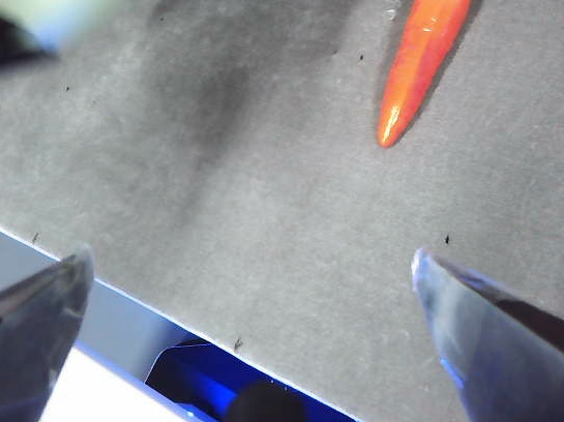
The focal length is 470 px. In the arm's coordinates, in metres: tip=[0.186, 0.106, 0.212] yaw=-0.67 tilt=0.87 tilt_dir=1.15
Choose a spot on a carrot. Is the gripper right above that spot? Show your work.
Carrot: at (439, 10)
Where the gripper would land: (341, 344)
Error right in the image: about 0.093 m
Error up in the image: about 0.223 m
Image right, in the arm's axes = (cos(yaw), sin(yaw)) = (cos(-0.67), sin(-0.67)) = (0.784, -0.621)
Image up, in the arm's axes = (-sin(yaw), cos(yaw)) = (0.621, 0.784)
Move = error right * image right + error up * image up = 0.093 * (0.784, -0.621) + 0.223 * (0.621, 0.784) = (0.211, 0.117) m
Target = tip + move = (0.186, 0.106) + (0.211, 0.117) = (0.397, 0.223) m
Distance to move = sqrt(0.211^2 + 0.117^2) = 0.241 m
Lined up (within 0.02 m)? 0.241 >= 0.02, so no
